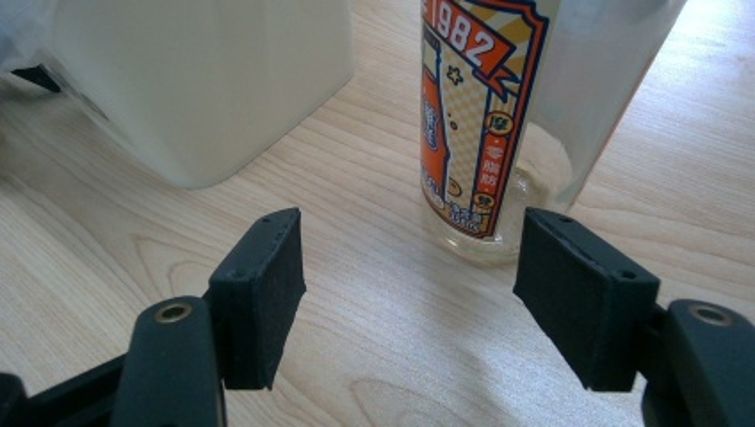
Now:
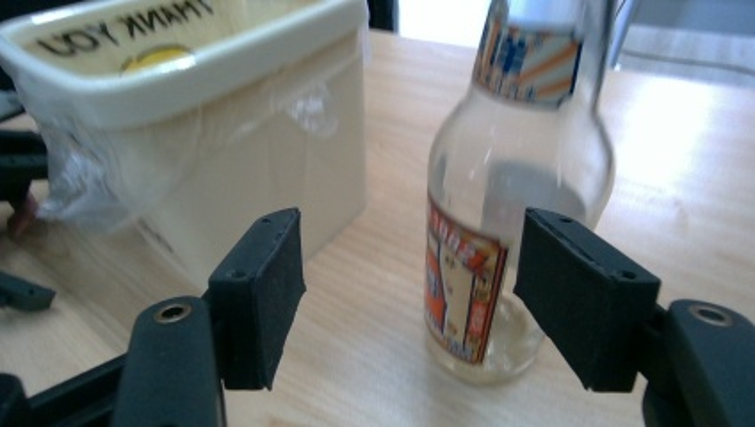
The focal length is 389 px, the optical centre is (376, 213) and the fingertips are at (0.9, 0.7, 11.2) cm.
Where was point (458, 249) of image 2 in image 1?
[467, 44]
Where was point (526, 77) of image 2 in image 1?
out of view
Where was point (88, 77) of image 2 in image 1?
out of view
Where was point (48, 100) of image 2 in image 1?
out of view
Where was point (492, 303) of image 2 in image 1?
[513, 137]
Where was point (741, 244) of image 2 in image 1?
out of view
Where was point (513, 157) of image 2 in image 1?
out of view
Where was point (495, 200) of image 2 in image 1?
out of view
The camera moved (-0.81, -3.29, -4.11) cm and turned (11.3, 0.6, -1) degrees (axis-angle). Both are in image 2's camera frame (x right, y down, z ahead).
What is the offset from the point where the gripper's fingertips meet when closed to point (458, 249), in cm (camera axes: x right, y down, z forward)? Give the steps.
Match in image 1: (467, 44)
Lens distortion: small
Without the rotation = (467, 44) rotated by (-11.3, -0.6, 1) degrees = (459, 131)
Shift in y = 131 - 249 = -118 px
Pixels from centre = 131 - 213 = -82 px
Depth = (focal length * move down - pixels from centre * move ahead) / shift = (389 * (-3.29) - (-82) * (-4.11)) / (-118) = (-1279.81 - 337.02) / (-118) = -1616.83 / (-118) = 13.7 cm
Right of the camera = (x - centre x) * depth / focal length = (458 - 376) * 13.7 / 389 = 2.9 cm
Down from the camera = (y - centre y) * depth / focal length = (249 - 213) * 13.7 / 389 = 1.3 cm
From the fingertips = (right, down, depth) - fingertips = (2.9, 1.3, 13.7) - (0.9, 0.7, 11.2) = (2.0, 0.6, 2.5) cm
Between the fingers? no
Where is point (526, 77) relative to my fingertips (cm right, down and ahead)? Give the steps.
Match in image 1: out of view, so can't triangulate
Estimated depth ≈ 10.3 cm
Right of the camera = (x - centre x) * depth / focal length = (526 - 376) * 10.3 / 389 = 4.0 cm
Down from the camera = (y - centre y) * depth / focal length = (77 - 213) * 10.3 / 389 = -3.6 cm
From the fingertips = (right, down, depth) - fingertips = (4.0, -3.6, 10.3) - (0.9, 0.7, 11.2) = (3.1, -4.3, -0.9) cm
Between the fingers? no
